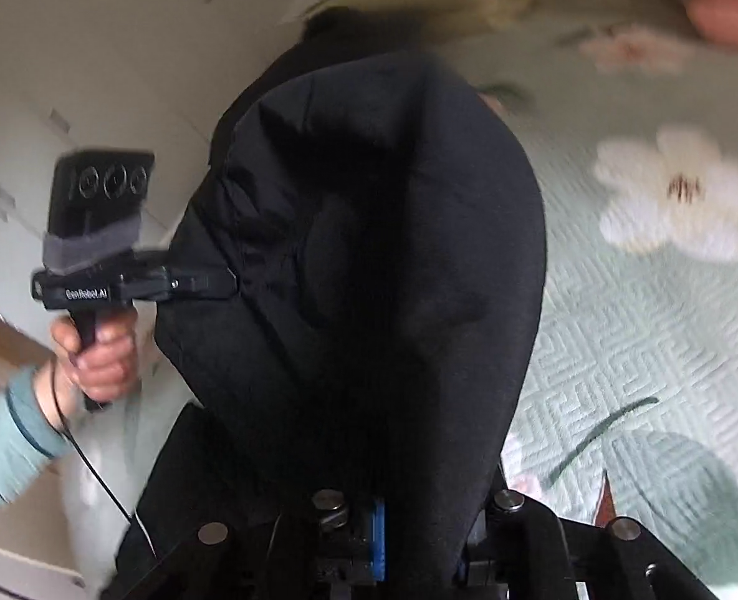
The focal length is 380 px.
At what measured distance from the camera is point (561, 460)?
17.9cm

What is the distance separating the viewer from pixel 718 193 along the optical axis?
205mm

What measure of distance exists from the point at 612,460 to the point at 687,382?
0.066m

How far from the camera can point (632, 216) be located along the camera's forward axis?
0.239 metres

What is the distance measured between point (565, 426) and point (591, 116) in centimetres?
32.6

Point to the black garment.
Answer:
(368, 262)

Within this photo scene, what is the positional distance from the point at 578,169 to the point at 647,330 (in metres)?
0.169

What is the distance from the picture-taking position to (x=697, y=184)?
0.220 metres

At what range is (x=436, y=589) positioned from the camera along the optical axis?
7.9cm

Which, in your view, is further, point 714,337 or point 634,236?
point 634,236

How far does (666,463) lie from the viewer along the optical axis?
0.480 ft

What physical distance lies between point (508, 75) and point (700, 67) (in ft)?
0.922

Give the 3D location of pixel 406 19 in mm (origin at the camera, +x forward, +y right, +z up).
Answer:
(652, 57, 593)

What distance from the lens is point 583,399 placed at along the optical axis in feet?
0.630

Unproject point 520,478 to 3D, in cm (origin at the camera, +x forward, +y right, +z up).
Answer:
(18.6, 8.3, -9.9)

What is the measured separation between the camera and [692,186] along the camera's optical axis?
22.2cm

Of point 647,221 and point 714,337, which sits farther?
point 647,221

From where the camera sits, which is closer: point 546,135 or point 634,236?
point 634,236
